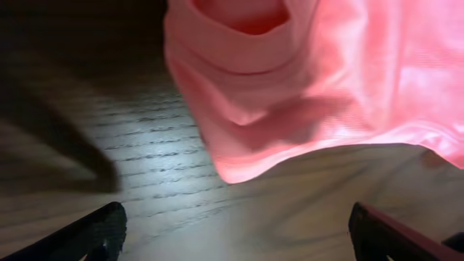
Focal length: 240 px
> What is the depth gap between the gripper fingertips and the pink fabric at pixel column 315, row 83, along the approach direction only (inches)?
Approx. 1.6 in.
> Before grasping the pink fabric, does the gripper need to go left? True or false?
False.
> How far should the fingers shift up or down, in the wrist frame, to be in line with the pink fabric (inches)?
1.7 in up.
